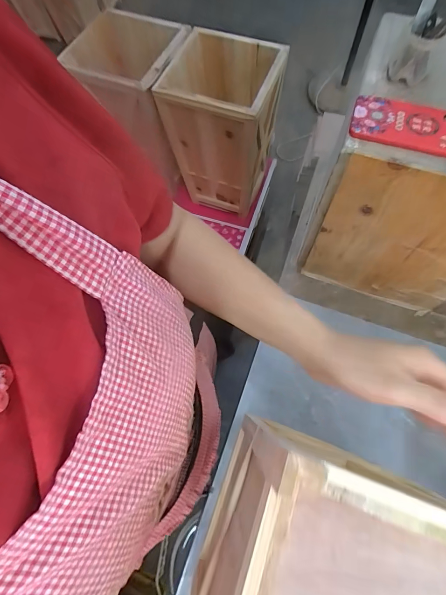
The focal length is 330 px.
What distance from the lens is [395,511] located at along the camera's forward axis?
0.225m

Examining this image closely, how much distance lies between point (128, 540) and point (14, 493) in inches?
3.73

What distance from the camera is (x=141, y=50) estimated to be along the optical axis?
81.9 cm

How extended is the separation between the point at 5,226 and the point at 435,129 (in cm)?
51.2

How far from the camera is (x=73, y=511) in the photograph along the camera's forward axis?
18.2 centimetres

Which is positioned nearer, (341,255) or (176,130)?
(341,255)

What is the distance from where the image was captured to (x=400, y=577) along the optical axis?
0.223m

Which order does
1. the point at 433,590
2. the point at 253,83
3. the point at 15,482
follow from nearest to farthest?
the point at 15,482
the point at 433,590
the point at 253,83

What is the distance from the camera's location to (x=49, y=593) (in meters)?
0.182

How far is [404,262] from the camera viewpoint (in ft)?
1.870

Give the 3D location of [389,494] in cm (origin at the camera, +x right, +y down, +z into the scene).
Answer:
(11.3, 13.2, 22.9)

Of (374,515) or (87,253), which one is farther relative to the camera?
(374,515)

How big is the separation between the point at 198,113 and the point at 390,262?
0.529m

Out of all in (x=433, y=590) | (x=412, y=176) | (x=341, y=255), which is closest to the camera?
(x=433, y=590)

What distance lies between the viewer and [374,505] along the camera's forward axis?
0.746 feet

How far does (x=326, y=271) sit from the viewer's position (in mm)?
708

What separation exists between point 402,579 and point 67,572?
20.4 cm

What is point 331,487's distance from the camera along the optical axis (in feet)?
0.762

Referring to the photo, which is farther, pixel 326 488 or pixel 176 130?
pixel 176 130

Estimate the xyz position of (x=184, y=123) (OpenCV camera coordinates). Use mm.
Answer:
(-95, -427, 770)

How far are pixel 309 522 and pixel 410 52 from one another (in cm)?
57.8

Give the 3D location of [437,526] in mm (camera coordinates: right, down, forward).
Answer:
(140, 148, 221)

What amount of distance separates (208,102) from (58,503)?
2.443ft
